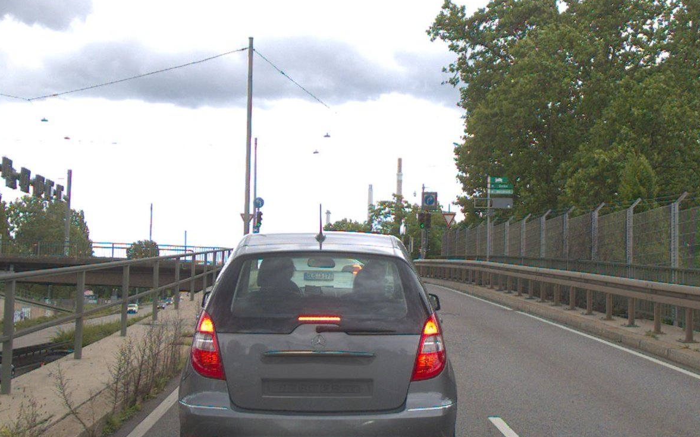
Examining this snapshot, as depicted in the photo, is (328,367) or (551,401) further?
(551,401)

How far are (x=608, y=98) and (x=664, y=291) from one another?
20.9 metres

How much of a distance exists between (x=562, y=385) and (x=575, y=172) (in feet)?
78.7

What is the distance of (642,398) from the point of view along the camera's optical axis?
32.0 ft

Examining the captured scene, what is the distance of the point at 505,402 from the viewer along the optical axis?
9338 mm

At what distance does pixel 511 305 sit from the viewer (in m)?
24.0

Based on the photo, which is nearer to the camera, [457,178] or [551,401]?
[551,401]

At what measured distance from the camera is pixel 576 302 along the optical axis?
884 inches

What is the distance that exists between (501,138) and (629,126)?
18.0 ft

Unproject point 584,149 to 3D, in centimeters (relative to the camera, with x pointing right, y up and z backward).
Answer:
(807, 226, -3300)

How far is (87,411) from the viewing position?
776 centimetres

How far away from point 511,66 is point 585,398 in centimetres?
3306

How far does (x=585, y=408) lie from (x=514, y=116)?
27.4 metres

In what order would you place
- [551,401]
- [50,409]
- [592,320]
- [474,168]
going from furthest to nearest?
[474,168], [592,320], [551,401], [50,409]

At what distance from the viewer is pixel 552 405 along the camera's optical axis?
9.24 metres

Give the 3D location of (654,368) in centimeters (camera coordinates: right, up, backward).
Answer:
(382, -180, -1198)

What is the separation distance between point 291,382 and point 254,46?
47.0 metres

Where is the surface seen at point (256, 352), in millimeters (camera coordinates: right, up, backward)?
(-553, -758, -5675)

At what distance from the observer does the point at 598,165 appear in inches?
1250

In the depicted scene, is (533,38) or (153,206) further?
(153,206)

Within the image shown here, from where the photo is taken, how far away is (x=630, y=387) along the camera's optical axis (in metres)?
10.5

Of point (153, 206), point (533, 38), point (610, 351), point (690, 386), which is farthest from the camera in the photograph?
point (153, 206)

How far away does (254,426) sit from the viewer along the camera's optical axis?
5579mm
